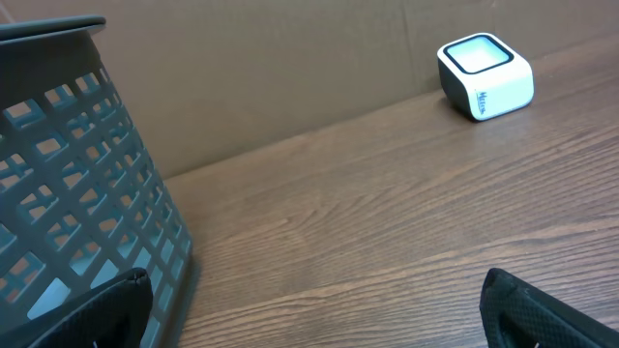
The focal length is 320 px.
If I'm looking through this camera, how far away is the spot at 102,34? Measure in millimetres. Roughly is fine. Around 548 mm
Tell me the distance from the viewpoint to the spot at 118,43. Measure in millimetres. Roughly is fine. Around 555 mm
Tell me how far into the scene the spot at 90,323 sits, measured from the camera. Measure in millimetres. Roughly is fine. Around 71 mm
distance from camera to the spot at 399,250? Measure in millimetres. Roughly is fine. Around 308 mm
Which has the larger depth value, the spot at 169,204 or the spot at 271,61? The spot at 271,61
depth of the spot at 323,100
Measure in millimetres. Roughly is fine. Around 609 mm
